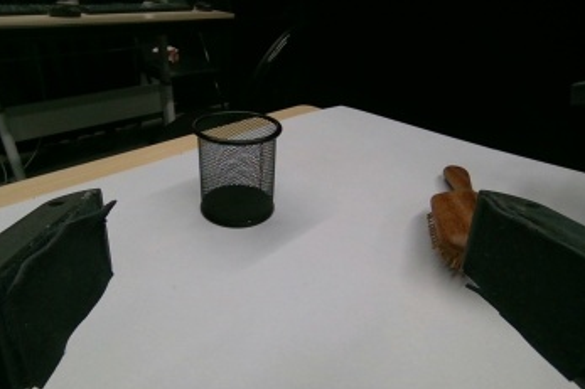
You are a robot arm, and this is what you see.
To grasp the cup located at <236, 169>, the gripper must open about 7.5 cm.
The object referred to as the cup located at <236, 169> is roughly 12.7 cm long.
